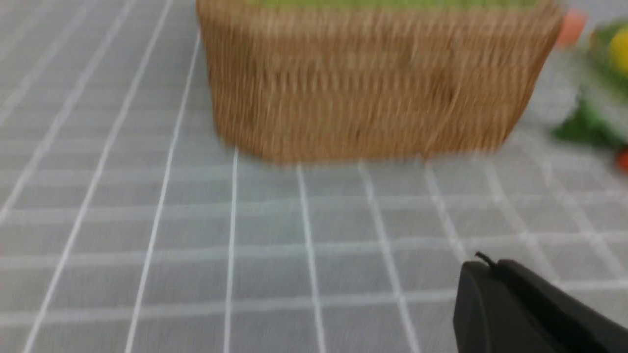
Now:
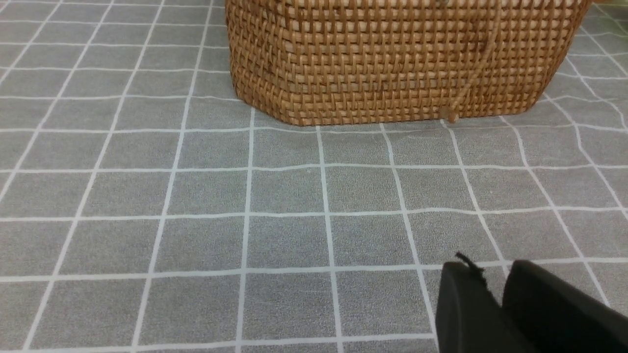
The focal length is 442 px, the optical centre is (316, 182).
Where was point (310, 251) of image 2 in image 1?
[294, 283]
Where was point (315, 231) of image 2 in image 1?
[298, 264]
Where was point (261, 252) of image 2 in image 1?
[246, 286]
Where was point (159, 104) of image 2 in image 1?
[147, 148]
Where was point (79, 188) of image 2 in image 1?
[67, 229]
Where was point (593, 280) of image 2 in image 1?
hidden
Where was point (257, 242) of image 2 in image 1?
[242, 276]
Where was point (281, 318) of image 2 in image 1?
out of view
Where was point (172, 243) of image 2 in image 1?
[158, 280]
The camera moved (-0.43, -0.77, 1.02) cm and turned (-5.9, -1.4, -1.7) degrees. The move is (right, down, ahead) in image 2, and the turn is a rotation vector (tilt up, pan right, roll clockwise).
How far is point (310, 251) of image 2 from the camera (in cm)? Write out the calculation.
In image 1: (294, 283)
Lens distortion: small
Without the rotation = (294, 283) rotated by (5.9, 1.4, 1.7) degrees = (303, 235)
Shift in y = 235 - 251 = -16 px
Pixels from centre = 235 - 182 = 53 px
Depth = (focal length × move down - pixels from centre × move ahead) / shift = (442 × (-0.77) - 53 × 1.02) / (-16) = (-340.34 - 54.06) / (-16) = -394.4 / (-16) = 24.6 cm
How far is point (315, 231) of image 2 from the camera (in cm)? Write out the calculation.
In image 1: (298, 264)
Lens distortion: small
Without the rotation = (298, 264) rotated by (5.9, 1.4, 1.7) degrees = (307, 217)
Shift in y = 217 - 231 = -14 px
Pixels from centre = 217 - 182 = 35 px
Depth = (focal length × move down - pixels from centre × move ahead) / shift = (442 × (-0.77) - 35 × 1.02) / (-14) = (-340.34 - 35.7) / (-14) = -376.04 / (-14) = 26.9 cm
